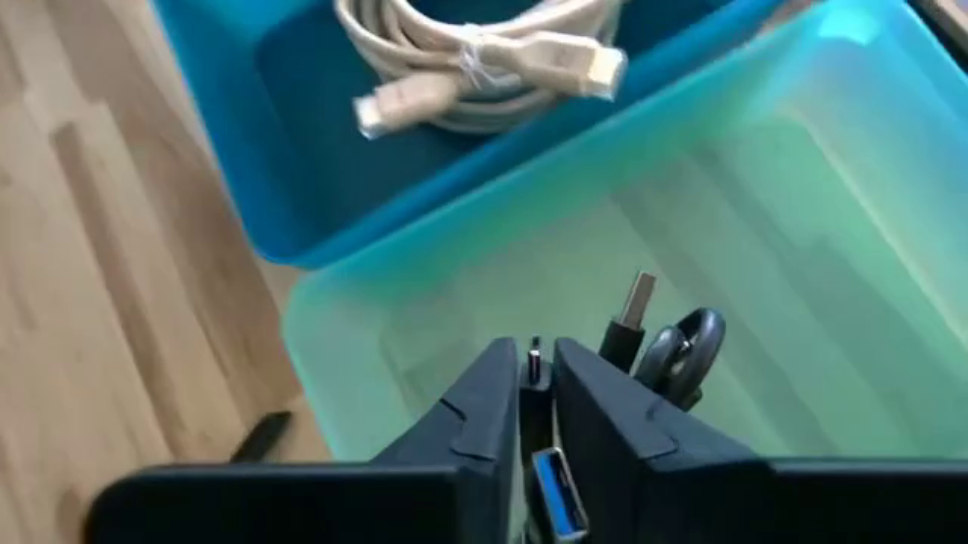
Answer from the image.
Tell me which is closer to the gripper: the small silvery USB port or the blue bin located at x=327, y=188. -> the small silvery USB port
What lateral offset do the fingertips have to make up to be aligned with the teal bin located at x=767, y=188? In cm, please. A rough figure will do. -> 12 centimetres to the right
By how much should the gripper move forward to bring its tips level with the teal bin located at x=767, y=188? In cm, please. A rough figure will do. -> 13 centimetres
